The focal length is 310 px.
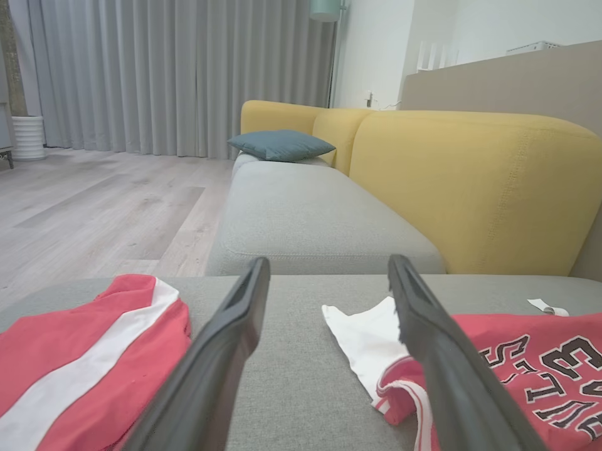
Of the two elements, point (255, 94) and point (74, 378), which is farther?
point (255, 94)

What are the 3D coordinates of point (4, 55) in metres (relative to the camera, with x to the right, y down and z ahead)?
(-2.392, -1.375, 2.561)

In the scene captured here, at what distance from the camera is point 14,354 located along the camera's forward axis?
264 mm

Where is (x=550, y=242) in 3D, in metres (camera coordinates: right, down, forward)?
(0.583, 0.039, 0.659)

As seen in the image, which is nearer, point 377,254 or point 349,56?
point 377,254

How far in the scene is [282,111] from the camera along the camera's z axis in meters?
2.785

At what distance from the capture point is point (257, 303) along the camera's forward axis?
8.7 centimetres

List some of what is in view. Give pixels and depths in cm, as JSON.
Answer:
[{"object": "teal pillow", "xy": [280, 143], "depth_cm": 174.1}, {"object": "yellow backrest", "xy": [477, 188], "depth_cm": 68.5}]

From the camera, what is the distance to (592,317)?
0.325 m

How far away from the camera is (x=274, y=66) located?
346.5cm

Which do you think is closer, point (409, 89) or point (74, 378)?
point (74, 378)

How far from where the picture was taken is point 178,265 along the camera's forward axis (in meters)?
1.255

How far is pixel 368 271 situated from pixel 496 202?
1.060 ft

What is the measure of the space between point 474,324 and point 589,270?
2.163ft

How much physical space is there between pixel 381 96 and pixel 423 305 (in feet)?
7.434

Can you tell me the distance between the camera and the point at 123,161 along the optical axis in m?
3.092

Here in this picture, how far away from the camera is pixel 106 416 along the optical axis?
0.216 metres

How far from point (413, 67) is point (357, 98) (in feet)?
2.854
